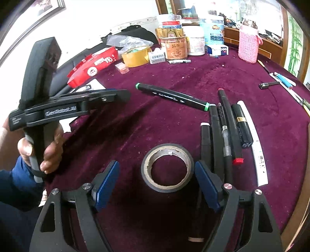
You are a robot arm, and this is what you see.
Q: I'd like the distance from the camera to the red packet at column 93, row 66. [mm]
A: Somewhere near 674 mm.
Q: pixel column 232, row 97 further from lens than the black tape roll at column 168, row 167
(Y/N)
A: Y
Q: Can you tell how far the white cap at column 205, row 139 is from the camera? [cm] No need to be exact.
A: Its depth is about 14 cm.
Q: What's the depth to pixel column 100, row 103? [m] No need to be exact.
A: I'd estimate 0.13 m.
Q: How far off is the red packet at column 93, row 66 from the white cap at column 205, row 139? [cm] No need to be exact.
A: 88 cm
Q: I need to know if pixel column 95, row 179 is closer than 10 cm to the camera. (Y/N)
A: Y
